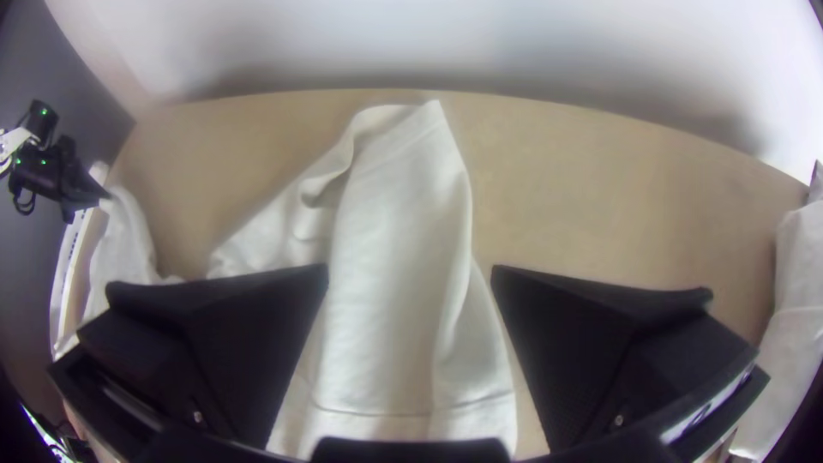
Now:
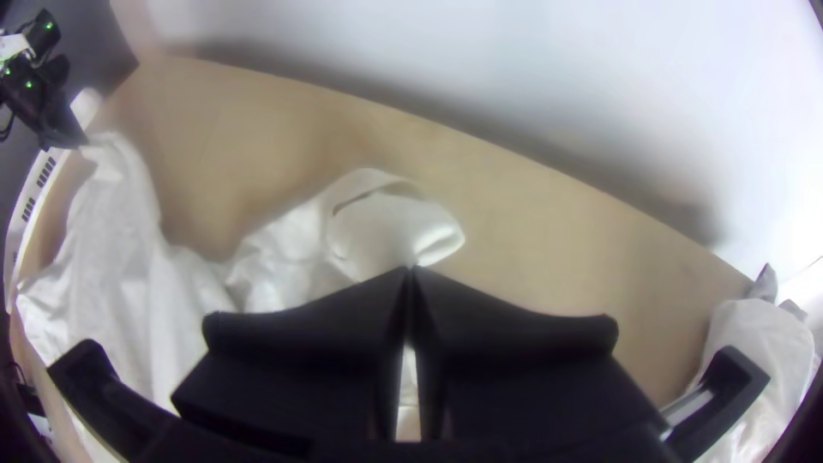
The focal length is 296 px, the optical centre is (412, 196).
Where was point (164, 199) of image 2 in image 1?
[159, 235]
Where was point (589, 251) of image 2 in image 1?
[609, 188]
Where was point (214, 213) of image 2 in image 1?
[197, 236]
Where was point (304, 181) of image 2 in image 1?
[269, 184]
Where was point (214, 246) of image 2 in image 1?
[198, 267]
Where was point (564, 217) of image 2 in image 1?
[567, 153]
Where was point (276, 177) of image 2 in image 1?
[245, 187]
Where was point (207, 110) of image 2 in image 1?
[190, 145]
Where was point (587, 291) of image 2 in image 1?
[617, 240]
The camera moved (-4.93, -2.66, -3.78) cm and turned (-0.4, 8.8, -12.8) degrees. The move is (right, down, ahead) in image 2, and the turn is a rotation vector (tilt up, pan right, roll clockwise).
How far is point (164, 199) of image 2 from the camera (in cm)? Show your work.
In image 1: (159, 235)
Lens distortion: too large to triangulate
Estimated depth ≈ 21.5 cm
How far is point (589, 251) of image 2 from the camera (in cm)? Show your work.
In image 1: (609, 188)
Lens distortion: too large to triangulate
Estimated depth ≈ 20.5 cm
